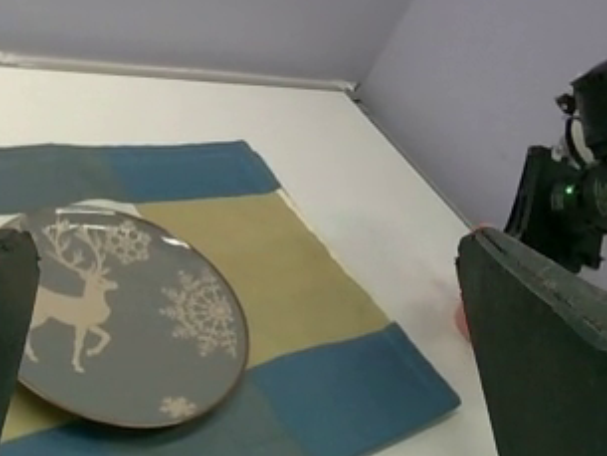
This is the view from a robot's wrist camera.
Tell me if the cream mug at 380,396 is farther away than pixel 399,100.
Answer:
The camera can't see the cream mug from here.
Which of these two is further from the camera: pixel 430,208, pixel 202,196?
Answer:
Pixel 430,208.
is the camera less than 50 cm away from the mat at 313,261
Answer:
No.
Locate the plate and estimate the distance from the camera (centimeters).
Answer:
114,311, 59.3 cm
